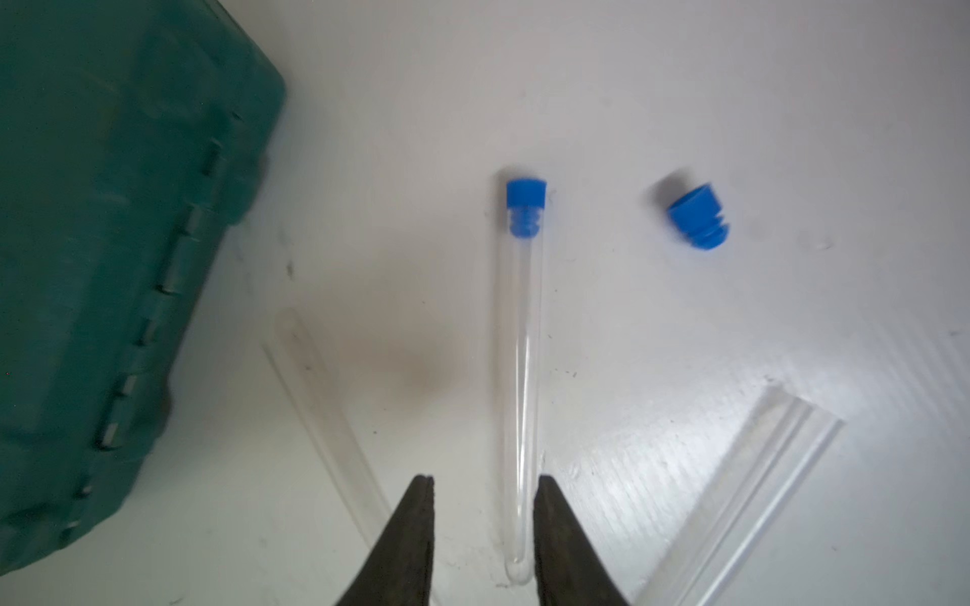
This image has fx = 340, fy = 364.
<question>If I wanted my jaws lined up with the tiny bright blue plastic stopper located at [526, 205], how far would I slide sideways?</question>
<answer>1.7 cm right.</answer>
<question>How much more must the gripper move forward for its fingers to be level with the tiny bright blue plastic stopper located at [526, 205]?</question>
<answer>7.3 cm.</answer>
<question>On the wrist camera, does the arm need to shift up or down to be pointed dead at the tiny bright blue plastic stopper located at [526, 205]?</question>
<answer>Up.</answer>
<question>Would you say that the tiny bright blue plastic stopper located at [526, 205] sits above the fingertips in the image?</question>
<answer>Yes.</answer>
